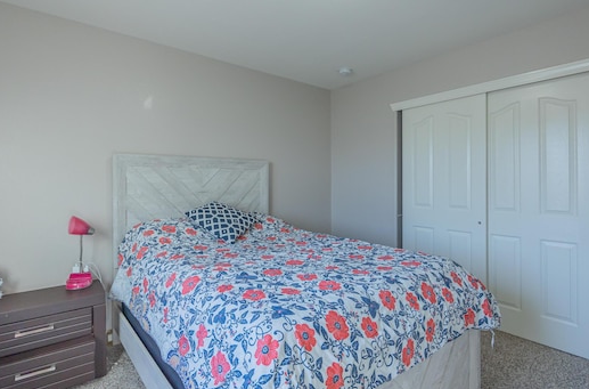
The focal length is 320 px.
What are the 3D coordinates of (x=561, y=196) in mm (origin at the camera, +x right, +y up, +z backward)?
(2006, -18, -2482)

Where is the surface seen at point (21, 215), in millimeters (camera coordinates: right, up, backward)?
(-1868, -140, -2132)

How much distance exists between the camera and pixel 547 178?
2539mm

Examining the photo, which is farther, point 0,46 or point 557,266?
point 557,266

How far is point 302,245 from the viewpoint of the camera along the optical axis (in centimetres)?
237

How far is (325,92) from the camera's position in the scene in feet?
13.4

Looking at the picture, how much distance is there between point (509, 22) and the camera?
2467 mm

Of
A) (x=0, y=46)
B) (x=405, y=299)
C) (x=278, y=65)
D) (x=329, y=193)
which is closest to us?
(x=405, y=299)

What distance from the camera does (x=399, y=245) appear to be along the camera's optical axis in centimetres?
349

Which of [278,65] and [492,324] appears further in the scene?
[278,65]

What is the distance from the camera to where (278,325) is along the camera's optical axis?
105cm

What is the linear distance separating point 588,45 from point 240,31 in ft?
8.15

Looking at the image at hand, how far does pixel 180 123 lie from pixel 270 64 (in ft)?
3.58

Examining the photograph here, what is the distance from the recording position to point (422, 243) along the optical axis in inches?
130

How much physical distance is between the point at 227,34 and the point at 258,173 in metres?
1.33

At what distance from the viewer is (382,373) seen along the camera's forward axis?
1.23m

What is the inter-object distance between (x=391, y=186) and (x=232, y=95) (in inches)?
75.6

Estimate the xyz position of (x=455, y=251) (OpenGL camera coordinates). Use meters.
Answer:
(1.51, -0.54, -3.07)

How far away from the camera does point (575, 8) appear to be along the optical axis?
90.5 inches

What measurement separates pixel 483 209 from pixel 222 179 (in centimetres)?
238

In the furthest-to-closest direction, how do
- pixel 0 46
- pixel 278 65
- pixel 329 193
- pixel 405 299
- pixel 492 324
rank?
1. pixel 329 193
2. pixel 278 65
3. pixel 0 46
4. pixel 492 324
5. pixel 405 299

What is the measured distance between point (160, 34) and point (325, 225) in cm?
268
